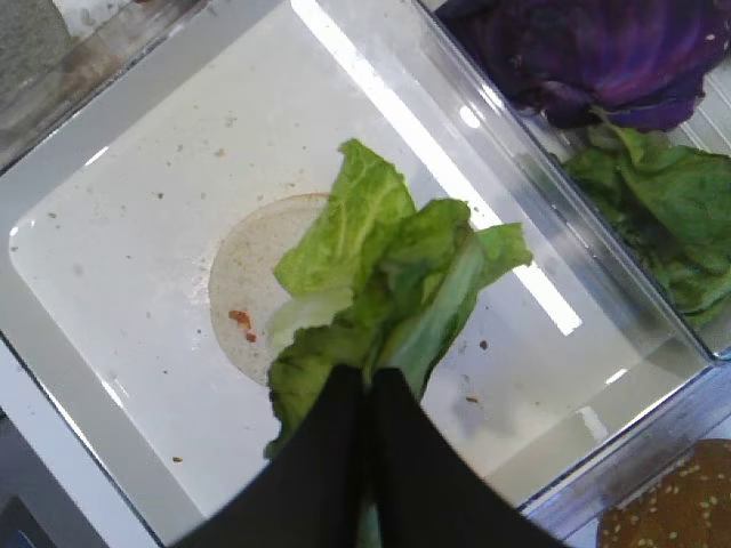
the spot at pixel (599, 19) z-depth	0.22 m
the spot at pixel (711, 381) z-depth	0.24 m
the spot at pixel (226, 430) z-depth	0.27 m
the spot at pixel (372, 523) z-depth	0.11 m
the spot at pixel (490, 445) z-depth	0.26 m
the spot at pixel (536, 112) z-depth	0.25 m
